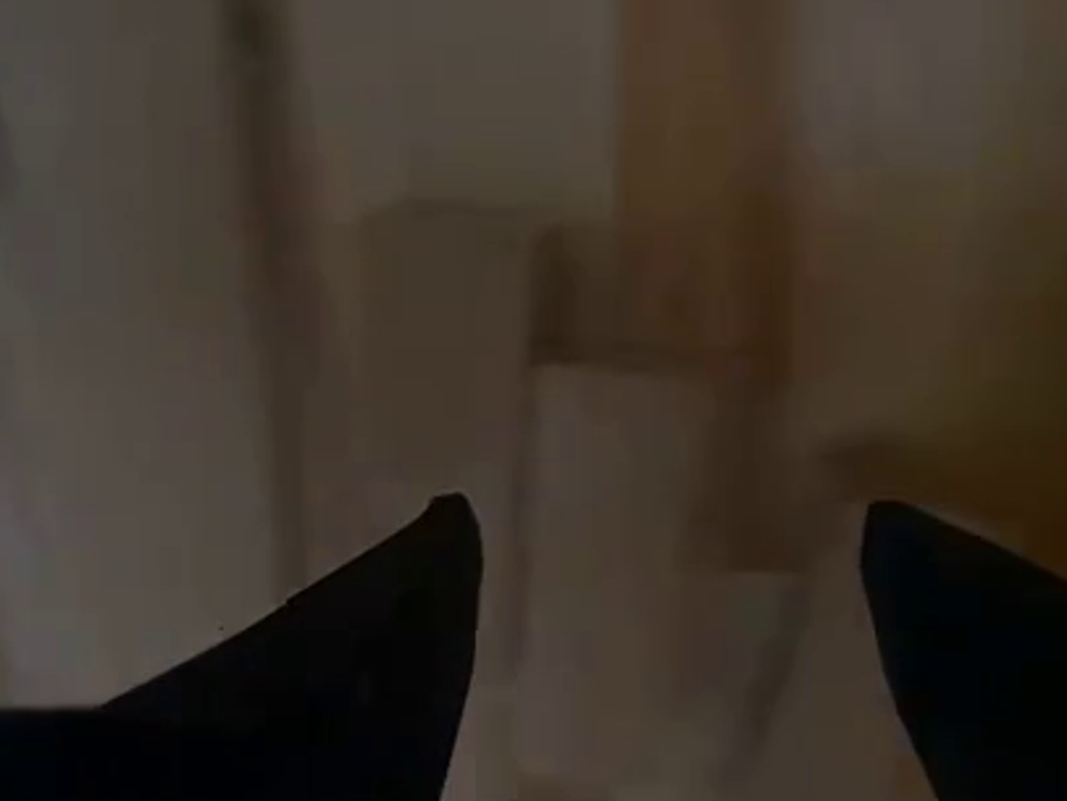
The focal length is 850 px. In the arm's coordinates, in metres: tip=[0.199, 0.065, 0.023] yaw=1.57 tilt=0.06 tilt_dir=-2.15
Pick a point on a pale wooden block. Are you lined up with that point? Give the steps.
Pale wooden block: at (621, 424)
Going straight down, the gripper lands at: (679, 454)
Offset right in the image: about -0.009 m
Offset up in the image: about 0.006 m
Image right, in the arm's axes = (cos(yaw), sin(yaw)) = (cos(1.57), sin(1.57)) = (0.001, 1.000)
Image up, in the arm's axes = (-sin(yaw), cos(yaw)) = (-1.000, 0.001)
Move = offset right * image right + offset up * image up = -0.009 * (0.001, 1.000) + 0.006 * (-1.000, 0.001) = (-0.006, -0.009) m
New position = tip + move = (0.199, 0.065) + (-0.006, -0.009) = (0.193, 0.056) m
Length of the move = sqrt((-0.006)^2 + (-0.009)^2) = 0.011 m
Lined up (within 0.02 m)? 0.011 < 0.02, so yes
